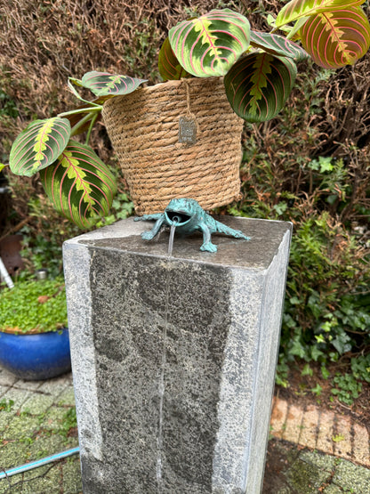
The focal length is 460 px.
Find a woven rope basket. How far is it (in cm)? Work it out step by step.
Pixel: (163, 147)
Endpoints: (108, 101), (239, 186)
Size in pixels = √((239 - 108)² + (186 - 101)²) = 156 px
True size ≈ 20.0 cm
Depth = focal length · true size / size in pixels = 460 · 20.0 / 156 = 59.0 cm
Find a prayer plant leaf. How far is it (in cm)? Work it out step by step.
Pixel: (79, 185)
Endpoints: (65, 149), (93, 223)
Size in pixels = √((93 - 65)² + (223 - 149)²) = 79 px
True size ≈ 10.7 cm
Depth = focal length · true size / size in pixels = 460 · 10.7 / 79 = 62.3 cm
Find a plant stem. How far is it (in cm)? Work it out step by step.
Pixel: (83, 110)
Endpoints: (58, 115), (102, 107)
Size in pixels = √((102 - 58)² + (115 - 107)²) = 45 px
True size ≈ 6.3 cm
Depth = focal length · true size / size in pixels = 460 · 6.3 / 45 = 64.4 cm
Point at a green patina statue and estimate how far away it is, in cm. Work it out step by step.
Pixel: (189, 222)
Endpoints: (136, 217), (249, 238)
Size in pixels = √((249 - 136)² + (238 - 217)²) = 115 px
True size ≈ 14.3 cm
Depth = focal length · true size / size in pixels = 460 · 14.3 / 115 = 57.2 cm
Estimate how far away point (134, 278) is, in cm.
57.3
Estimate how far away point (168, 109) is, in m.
0.57
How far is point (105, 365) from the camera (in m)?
0.62
